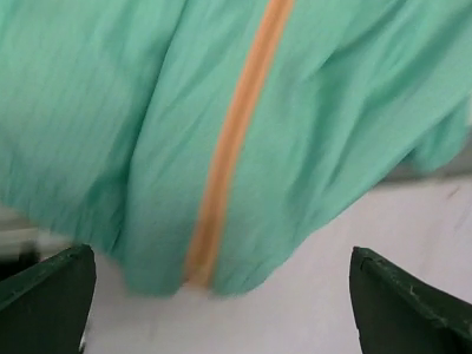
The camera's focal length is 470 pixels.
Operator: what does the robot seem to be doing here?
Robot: handling or folding cloth
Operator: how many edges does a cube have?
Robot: 12 edges
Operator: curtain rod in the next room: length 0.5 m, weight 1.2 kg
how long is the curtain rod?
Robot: the curtain rod is 0.5 m long.
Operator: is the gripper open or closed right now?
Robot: it looks open, with the two dark fingers wide apart.
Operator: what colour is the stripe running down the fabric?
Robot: orange-brown
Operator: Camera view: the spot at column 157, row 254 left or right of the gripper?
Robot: left
